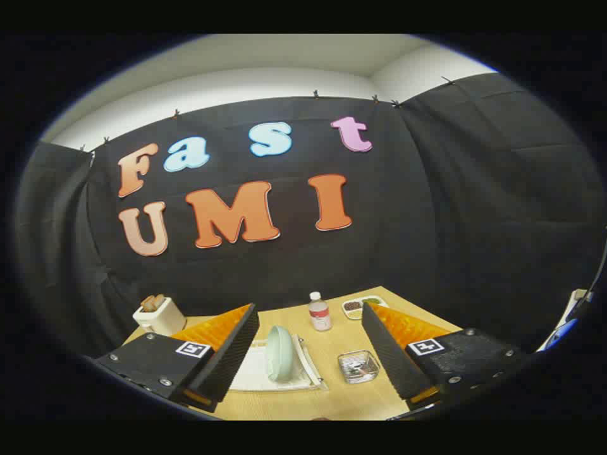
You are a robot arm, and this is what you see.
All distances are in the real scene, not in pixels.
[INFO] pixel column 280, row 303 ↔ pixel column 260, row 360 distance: 40cm.
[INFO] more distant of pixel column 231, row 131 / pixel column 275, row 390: Pixel column 231, row 131.
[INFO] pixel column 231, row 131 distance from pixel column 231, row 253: 61cm.
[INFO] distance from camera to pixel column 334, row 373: 37cm.
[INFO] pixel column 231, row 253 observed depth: 81cm.
